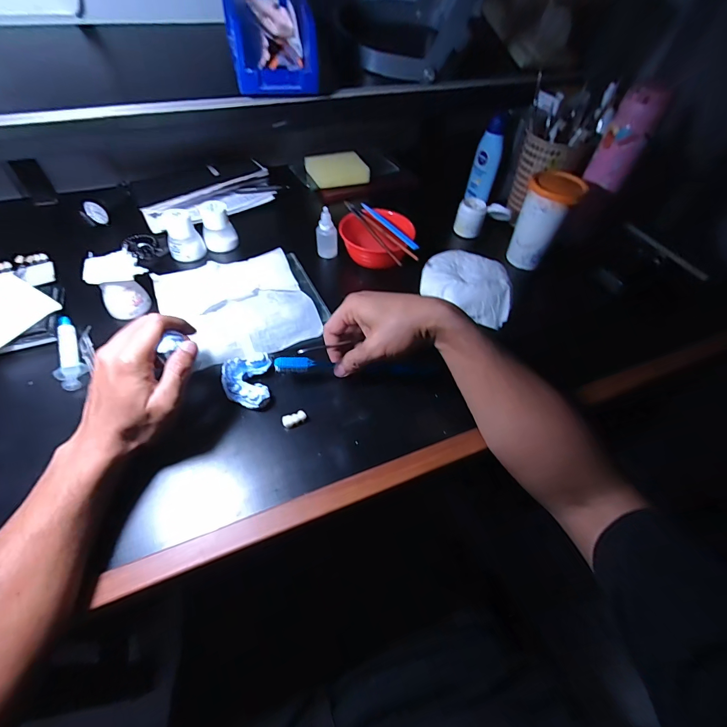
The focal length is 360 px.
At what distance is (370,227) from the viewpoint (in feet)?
1.767

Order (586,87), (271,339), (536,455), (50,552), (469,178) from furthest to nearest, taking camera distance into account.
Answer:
(469,178), (586,87), (271,339), (536,455), (50,552)

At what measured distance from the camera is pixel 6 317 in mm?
433

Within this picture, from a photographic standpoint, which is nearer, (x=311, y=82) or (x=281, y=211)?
(x=311, y=82)

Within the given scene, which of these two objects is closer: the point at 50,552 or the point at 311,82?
the point at 50,552

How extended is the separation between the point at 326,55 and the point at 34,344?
611 mm

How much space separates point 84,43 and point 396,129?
511mm

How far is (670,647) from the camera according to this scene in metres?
0.250

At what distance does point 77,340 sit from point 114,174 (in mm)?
412

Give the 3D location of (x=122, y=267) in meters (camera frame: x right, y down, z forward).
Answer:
(-0.292, -0.116, 0.441)

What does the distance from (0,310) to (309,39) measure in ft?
1.644

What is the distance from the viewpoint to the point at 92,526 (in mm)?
292

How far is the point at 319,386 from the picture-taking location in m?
0.429

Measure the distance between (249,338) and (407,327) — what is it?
0.688 feet

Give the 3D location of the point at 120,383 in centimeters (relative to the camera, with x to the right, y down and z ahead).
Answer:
(-20.7, 1.7, 31.1)

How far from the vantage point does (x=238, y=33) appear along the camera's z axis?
0.429 metres

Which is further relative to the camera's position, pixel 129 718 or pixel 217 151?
pixel 129 718

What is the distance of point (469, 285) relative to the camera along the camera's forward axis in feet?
1.604

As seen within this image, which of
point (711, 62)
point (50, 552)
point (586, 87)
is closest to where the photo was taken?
point (50, 552)

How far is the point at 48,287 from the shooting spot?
482 mm

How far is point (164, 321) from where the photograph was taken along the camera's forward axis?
33.2cm

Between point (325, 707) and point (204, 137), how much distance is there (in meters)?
0.888

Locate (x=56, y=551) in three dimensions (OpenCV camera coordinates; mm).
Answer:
(-223, 137, 265)
